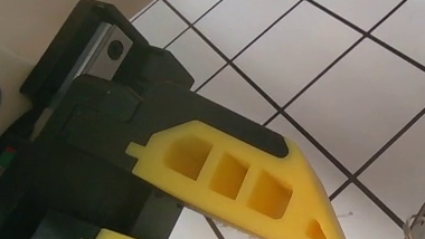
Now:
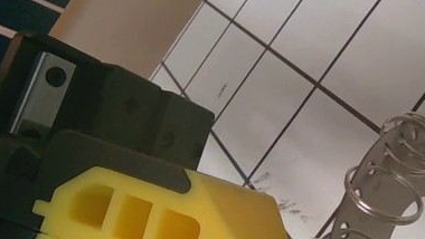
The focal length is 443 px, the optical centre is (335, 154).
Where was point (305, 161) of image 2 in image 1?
hidden
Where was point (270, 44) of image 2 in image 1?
[232, 59]
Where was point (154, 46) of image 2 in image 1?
hidden
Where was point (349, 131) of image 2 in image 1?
[310, 162]
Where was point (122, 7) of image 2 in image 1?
out of view
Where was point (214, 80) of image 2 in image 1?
hidden
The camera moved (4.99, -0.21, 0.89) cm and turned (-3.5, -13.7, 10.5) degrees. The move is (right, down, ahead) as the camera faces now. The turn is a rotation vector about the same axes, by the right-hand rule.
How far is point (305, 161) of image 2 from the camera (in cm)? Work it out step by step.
In image 1: hidden, so can't triangulate
Estimated depth ≈ 33.8 cm
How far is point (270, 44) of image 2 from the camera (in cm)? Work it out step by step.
In image 1: (232, 59)
Lens distortion: small
Corrected for the turn = (232, 59) rotated by (3.5, 13.7, -10.5) degrees = (321, 44)
Disparity in x = 321 − 270 = 51 px
Pixels from centre = 321 − 335 = -14 px
Depth = (focal length × move right − pixels from centre × move ahead) ÷ disparity = (443 × 4.99 − (-14) × 0.89) ÷ 51 = (2210.57 − (-12.46)) ÷ 51 = 2223.03 ÷ 51 = 43.6 cm
